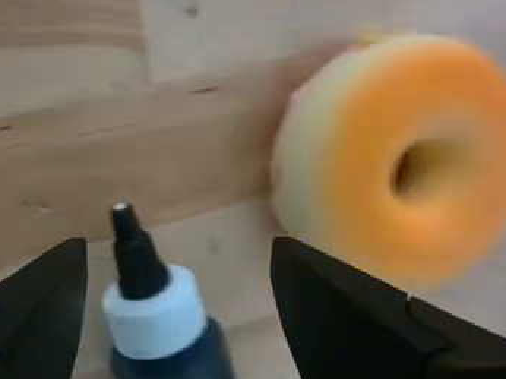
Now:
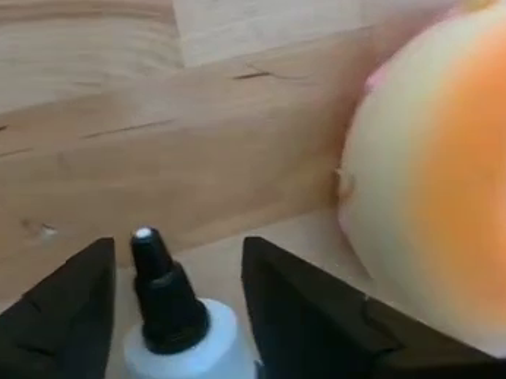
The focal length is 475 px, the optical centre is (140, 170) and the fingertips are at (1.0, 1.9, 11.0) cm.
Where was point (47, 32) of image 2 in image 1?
[48, 54]
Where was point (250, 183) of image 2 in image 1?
[204, 173]
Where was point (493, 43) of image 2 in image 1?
[373, 71]
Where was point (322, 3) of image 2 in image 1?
[255, 38]
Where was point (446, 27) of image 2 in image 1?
[346, 58]
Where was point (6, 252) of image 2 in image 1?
[11, 226]
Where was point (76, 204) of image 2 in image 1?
[67, 187]
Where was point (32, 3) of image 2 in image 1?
[38, 31]
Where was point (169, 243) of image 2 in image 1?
[141, 218]
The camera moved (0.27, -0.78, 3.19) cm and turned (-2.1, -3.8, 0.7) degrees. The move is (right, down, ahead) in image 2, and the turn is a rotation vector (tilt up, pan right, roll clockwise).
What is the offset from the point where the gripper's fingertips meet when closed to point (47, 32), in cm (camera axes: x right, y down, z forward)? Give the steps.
In image 1: (48, 54)
Lens distortion: small
Without the rotation = (48, 54) rotated by (2.1, 3.8, -0.7) degrees = (78, 38)
Shift in x = 78 - 47 = 31 px
Pixels from centre = 78 - 140 = -62 px
Depth = (focal length * move right - pixels from centre * move ahead) / shift = (475 * 0.27 - (-62) * 3.19) / 31 = (128.25 - (-197.78)) / 31 = 326.03 / 31 = 10.5 cm
Right of the camera = (x - centre x) * depth / focal length = (47 - 140) * 10.5 / 475 = -2.1 cm
Down from the camera = (y - centre y) * depth / focal length = (32 - 170) * 10.5 / 475 = -3.1 cm
From the fingertips = (right, down, depth) - fingertips = (-2.1, -3.1, 10.5) - (1.0, 1.9, 11.0) = (-3.1, -5.0, -0.5) cm
Between the fingers? no
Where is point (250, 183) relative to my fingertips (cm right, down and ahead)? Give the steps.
In image 1: (204, 173)
Lens distortion: small
Without the rotation = (204, 173) rotated by (2.1, 3.8, -0.7) degrees = (236, 155)
Shift in y = 155 - 183 = -28 px
Pixels from centre = 155 - 170 = -15 px
Depth = (focal length * move down - pixels from centre * move ahead) / shift = (475 * (-0.78) - (-15) * 3.19) / (-28) = (-370.5 - (-47.85)) / (-28) = -322.65 / (-28) = 11.5 cm
Right of the camera = (x - centre x) * depth / focal length = (250 - 140) * 11.5 / 475 = 2.7 cm
Down from the camera = (y - centre y) * depth / focal length = (183 - 170) * 11.5 / 475 = 0.3 cm
From the fingertips = (right, down, depth) - fingertips = (2.7, 0.3, 11.5) - (1.0, 1.9, 11.0) = (1.7, -1.6, 0.5) cm
Between the fingers? maybe
